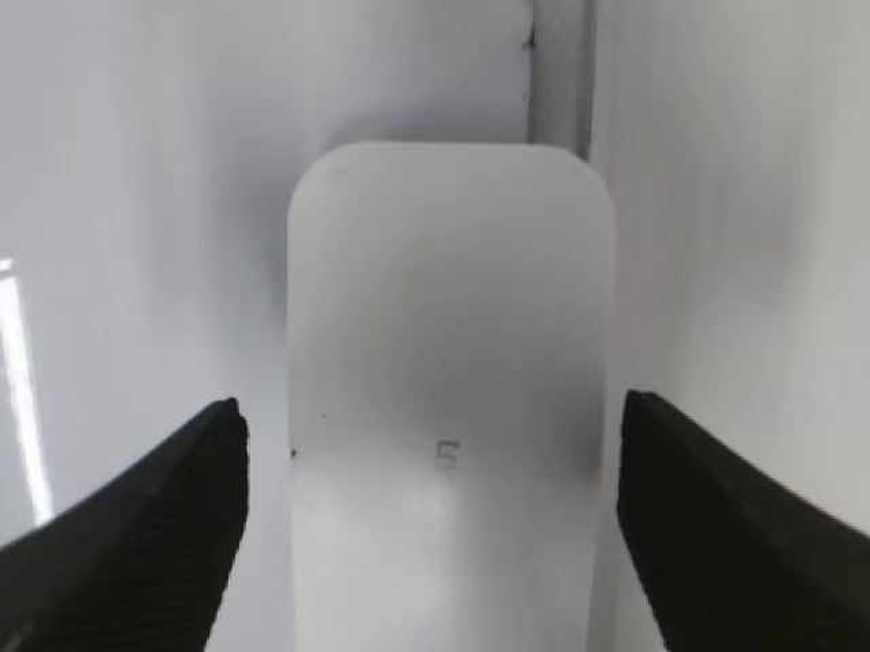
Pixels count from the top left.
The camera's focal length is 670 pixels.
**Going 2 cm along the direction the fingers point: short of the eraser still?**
No

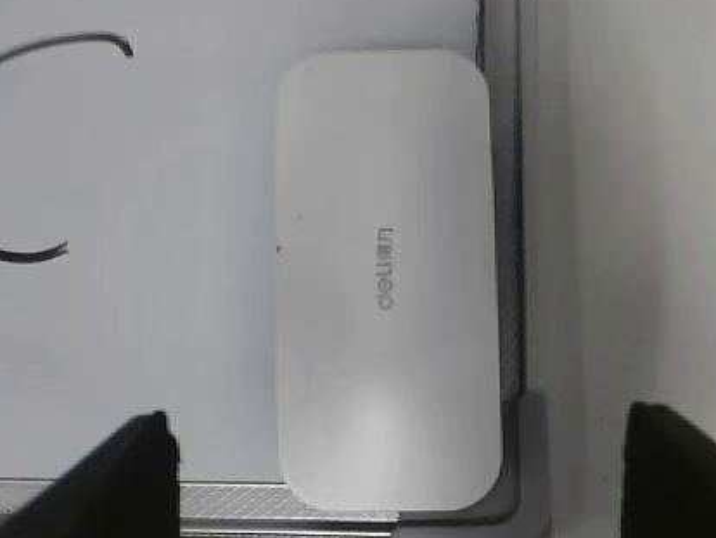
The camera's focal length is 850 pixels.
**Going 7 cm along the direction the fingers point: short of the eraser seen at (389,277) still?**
Yes

